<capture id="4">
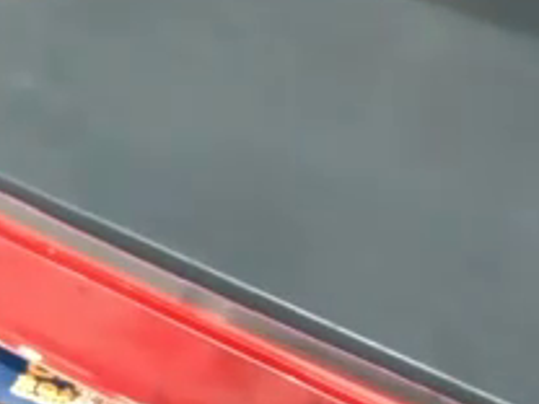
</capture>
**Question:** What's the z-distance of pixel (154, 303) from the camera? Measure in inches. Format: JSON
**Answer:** {"answer_in": 8.6}

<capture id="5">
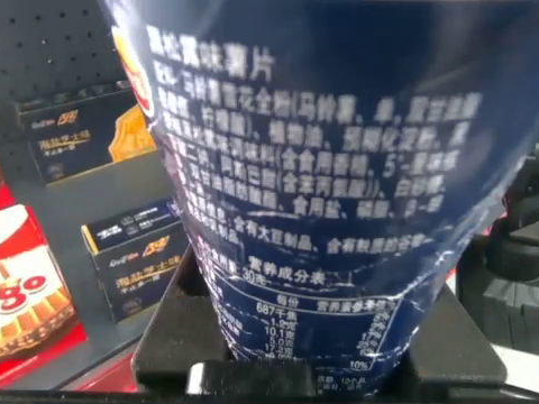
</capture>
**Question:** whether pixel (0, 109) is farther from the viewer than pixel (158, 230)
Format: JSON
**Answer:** {"answer": true}

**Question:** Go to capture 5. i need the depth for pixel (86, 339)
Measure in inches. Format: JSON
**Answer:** {"answer_in": 11.9}

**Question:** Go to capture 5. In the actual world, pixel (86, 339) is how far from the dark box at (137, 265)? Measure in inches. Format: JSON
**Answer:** {"answer_in": 3.2}

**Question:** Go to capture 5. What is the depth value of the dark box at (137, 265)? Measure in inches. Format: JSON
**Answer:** {"answer_in": 11.3}

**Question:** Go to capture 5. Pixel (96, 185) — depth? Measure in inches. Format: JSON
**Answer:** {"answer_in": 16.7}

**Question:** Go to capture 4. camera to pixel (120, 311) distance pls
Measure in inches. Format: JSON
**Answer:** {"answer_in": 8.8}

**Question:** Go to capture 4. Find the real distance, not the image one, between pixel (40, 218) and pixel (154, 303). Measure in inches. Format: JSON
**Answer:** {"answer_in": 1.6}

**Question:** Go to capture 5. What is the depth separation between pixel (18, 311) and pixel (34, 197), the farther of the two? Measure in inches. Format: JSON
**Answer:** {"answer_in": 6.0}

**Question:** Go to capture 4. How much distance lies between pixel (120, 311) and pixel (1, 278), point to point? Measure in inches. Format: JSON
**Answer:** {"answer_in": 1.6}

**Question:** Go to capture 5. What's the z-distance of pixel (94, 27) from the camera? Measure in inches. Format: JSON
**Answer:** {"answer_in": 15.1}

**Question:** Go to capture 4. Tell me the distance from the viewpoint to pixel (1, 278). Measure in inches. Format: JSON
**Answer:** {"answer_in": 9.3}

